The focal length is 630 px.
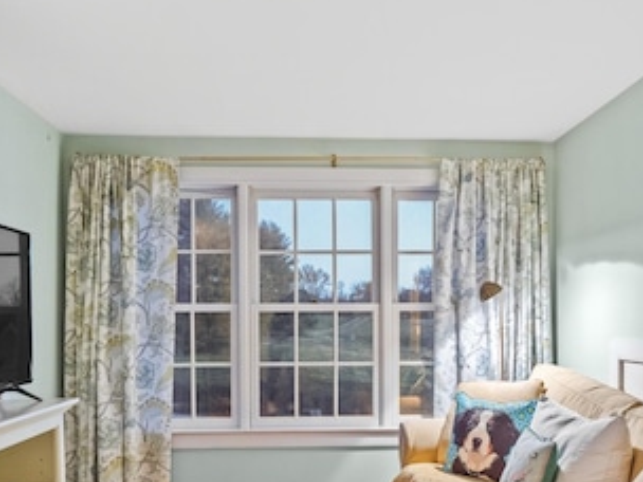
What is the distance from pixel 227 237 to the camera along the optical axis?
13.4ft

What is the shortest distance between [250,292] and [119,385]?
966mm

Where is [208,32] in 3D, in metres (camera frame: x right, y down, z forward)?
(-0.44, -0.80, 2.61)

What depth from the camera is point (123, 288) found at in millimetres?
3784

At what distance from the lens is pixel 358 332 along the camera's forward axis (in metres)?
4.01

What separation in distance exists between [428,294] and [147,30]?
7.53 ft

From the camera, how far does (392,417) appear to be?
12.7 ft

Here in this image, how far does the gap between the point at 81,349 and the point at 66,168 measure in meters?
1.12

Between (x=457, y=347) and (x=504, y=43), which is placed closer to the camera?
(x=504, y=43)

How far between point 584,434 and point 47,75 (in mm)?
2828

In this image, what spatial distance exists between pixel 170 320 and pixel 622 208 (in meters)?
2.61

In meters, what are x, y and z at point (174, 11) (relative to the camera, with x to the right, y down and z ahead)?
(-0.53, -0.82, 2.46)

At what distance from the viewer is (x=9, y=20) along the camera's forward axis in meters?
2.57

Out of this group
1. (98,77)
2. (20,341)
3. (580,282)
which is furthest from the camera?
(580,282)

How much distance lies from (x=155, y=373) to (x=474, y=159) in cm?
237

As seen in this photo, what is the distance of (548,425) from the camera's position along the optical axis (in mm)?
2601

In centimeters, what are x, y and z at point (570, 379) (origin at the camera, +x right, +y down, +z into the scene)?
(124, 70, 301)

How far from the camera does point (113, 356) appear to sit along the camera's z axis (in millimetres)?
3750

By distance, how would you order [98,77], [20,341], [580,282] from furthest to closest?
[580,282] → [98,77] → [20,341]

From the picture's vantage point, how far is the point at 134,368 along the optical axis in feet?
12.2

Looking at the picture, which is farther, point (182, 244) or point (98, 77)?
point (182, 244)

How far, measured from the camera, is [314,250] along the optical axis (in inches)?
160
